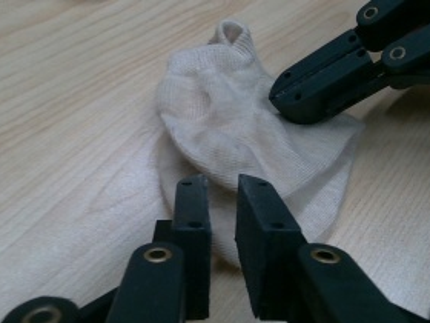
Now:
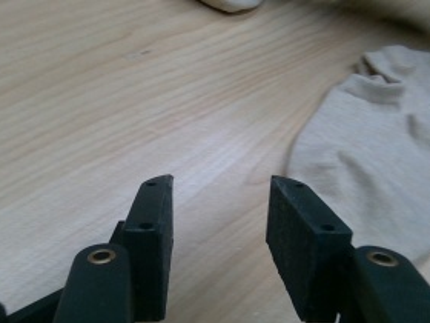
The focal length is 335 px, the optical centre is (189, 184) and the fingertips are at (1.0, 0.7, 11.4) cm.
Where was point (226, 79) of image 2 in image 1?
[80, 77]
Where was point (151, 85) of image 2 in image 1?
out of view
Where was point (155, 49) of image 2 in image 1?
out of view
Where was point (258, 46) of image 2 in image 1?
[125, 30]
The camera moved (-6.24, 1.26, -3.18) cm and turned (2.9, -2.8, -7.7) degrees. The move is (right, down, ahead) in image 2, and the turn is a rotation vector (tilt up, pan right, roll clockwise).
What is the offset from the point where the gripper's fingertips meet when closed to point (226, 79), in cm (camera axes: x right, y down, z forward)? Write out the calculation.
In image 1: (80, 77)
Lens distortion: small
Corrected for the turn = (80, 77) rotated by (-2.9, 2.8, 7.7) degrees = (113, 85)
Shift in x = 113 − 226 = -113 px
Pixels from centre = 113 − 189 = -76 px
Depth = (focal length × move right − pixels from centre × move ahead) ÷ shift = (335 × (-6.24) − (-76) × (-3.18)) ÷ (-113) = (-2090.4 − 241.68) ÷ (-113) = -2332.08 ÷ (-113) = 20.6 cm
Right of the camera = (x − centre x) × depth ÷ focal length = (226 − 189) × 20.6 ÷ 335 = 2.3 cm
Down from the camera = (y − centre y) × depth ÷ focal length = (79 − 184) × 20.6 ÷ 335 = -6.5 cm
Offset = (right, down, depth) − fingertips = (2.3, -6.5, 20.6) − (1.0, 0.7, 11.4) = (1.3, -7.2, 9.2) cm
Would the fingertips close on that exact spot? no
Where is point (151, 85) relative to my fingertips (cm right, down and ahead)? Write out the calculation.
In image 1: out of view, so can't triangulate
Estimated depth ≈ 19.5 cm
Right of the camera = (x − centre x) × depth ÷ focal length = (151 − 189) × 19.5 ÷ 335 = -2.2 cm
Down from the camera = (y − centre y) × depth ÷ focal length = (85 − 184) × 19.5 ÷ 335 = -5.8 cm
Offset = (right, down, depth) − fingertips = (-2.2, -5.8, 19.5) − (1.0, 0.7, 11.4) = (-3.2, -6.5, 8.1) cm
Would the fingertips close on that exact spot? no
